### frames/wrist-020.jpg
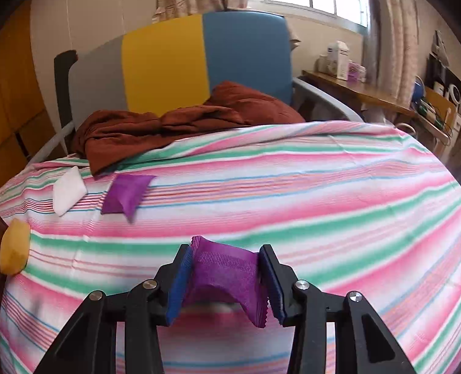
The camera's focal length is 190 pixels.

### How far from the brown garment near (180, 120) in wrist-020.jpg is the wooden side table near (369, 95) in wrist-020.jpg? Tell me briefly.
781 mm or so.

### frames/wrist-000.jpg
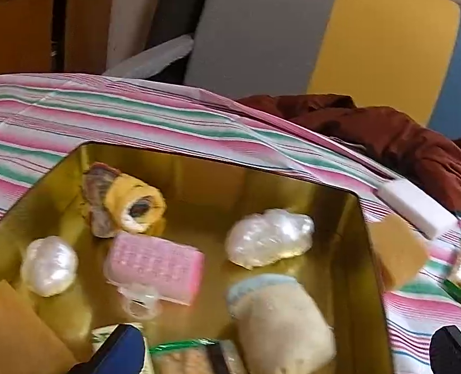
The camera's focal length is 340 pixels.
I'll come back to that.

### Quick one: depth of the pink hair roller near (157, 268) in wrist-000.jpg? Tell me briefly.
About 229 mm from the camera.

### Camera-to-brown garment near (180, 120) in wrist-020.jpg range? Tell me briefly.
Somewhere near 264 mm.

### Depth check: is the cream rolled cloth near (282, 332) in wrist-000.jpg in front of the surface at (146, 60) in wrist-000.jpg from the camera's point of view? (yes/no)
Yes.

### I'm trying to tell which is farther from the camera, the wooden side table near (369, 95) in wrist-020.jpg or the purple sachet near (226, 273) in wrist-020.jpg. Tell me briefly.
The wooden side table, I'd say.

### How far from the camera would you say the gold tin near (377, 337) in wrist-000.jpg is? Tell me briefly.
Looks like 183 mm.

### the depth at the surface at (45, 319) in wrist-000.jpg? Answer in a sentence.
The camera is 213 mm from the surface at (45, 319) in wrist-000.jpg.

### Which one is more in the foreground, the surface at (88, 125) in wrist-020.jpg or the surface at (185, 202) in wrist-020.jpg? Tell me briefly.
The surface at (185, 202) in wrist-020.jpg sits closer.

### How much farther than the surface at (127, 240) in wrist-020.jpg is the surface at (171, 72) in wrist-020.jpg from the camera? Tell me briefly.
By about 507 mm.

